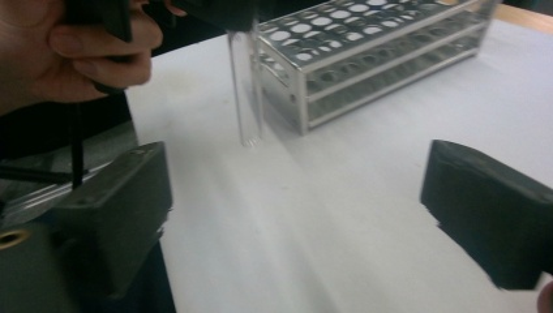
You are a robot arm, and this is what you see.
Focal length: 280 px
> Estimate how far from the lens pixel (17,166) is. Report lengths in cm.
About 127 centimeters
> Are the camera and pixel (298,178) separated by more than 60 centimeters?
No
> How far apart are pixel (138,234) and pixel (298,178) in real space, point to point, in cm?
About 18 centimeters
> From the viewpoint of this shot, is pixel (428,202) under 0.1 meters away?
Yes
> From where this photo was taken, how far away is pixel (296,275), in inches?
About 7 inches
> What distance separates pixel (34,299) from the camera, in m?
About 0.05 meters
